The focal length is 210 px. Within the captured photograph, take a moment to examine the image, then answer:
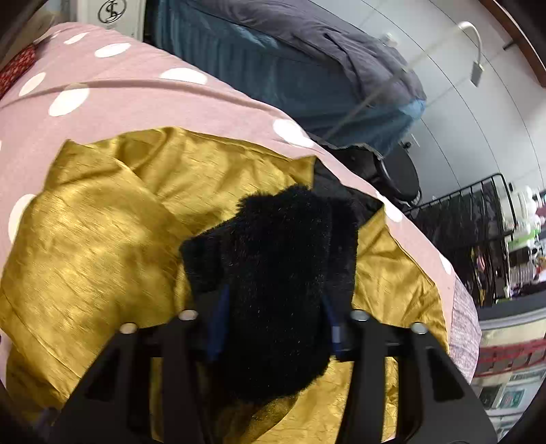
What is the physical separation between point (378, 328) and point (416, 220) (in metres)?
1.24

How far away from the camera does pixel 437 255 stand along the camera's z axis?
0.35m

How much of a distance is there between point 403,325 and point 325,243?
236 mm

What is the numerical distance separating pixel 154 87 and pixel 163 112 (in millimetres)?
64

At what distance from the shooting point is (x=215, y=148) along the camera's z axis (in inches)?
8.51

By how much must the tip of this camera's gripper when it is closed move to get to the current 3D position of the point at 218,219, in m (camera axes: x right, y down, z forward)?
(-0.050, -0.043, 0.060)

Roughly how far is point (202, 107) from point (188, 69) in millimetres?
121

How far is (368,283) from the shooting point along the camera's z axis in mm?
223

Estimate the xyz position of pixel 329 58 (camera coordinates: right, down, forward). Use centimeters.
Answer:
(17.3, -49.4, 46.1)

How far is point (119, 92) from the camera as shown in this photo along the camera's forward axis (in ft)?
0.69

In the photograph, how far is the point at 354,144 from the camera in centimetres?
67.6

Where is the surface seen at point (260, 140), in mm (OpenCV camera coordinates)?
(-15, -124, 290)

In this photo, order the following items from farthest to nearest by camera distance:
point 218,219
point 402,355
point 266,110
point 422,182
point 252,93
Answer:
point 422,182 > point 252,93 > point 266,110 > point 218,219 > point 402,355

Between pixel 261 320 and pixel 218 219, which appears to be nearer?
pixel 261 320

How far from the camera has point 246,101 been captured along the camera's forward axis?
29.4 centimetres

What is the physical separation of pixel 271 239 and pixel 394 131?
0.73 metres

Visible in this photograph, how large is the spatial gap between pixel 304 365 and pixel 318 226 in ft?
0.21

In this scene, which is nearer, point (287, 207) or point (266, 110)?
point (287, 207)

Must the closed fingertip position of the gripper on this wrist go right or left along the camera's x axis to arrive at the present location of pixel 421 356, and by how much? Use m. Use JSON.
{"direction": "right", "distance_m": 0.049}

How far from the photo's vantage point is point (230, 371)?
0.08m

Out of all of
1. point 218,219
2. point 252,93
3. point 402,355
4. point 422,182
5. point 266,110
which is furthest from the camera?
point 422,182

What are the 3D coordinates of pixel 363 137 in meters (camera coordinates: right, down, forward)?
(0.321, -0.305, 0.632)

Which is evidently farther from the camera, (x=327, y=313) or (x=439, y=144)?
(x=439, y=144)

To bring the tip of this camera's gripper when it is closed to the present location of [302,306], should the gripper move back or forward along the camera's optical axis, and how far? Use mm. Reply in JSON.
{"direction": "back", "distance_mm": 45}

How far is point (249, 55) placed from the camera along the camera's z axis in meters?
0.62

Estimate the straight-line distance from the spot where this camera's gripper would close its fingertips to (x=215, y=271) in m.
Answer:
0.04

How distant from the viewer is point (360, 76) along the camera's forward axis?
1.430 feet
